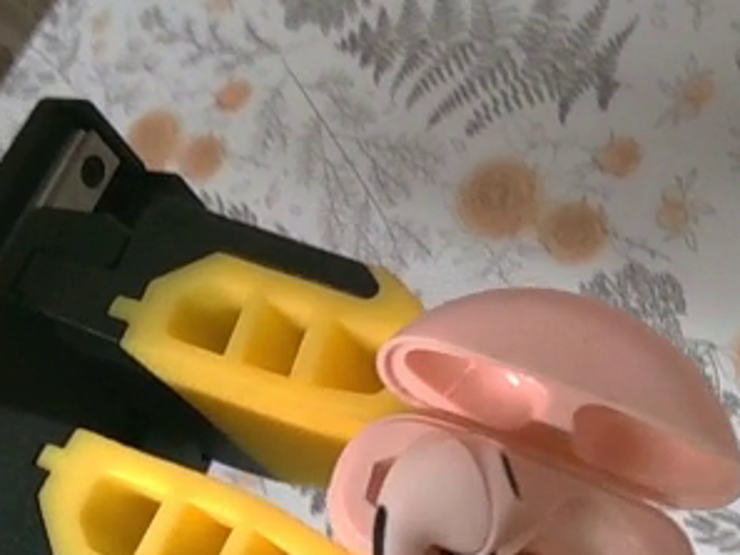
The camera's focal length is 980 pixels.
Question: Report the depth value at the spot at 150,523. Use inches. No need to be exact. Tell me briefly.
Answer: 5 inches from the camera.

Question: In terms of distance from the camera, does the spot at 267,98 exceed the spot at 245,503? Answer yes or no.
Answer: Yes

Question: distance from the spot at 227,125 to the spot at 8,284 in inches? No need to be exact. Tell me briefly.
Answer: Looks like 16 inches.

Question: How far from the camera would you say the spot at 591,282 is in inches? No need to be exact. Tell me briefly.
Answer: Maybe 17 inches.

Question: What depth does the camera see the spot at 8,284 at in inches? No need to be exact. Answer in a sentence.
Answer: It's 6 inches away.

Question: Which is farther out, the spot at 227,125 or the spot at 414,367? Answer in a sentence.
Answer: The spot at 227,125 is further.

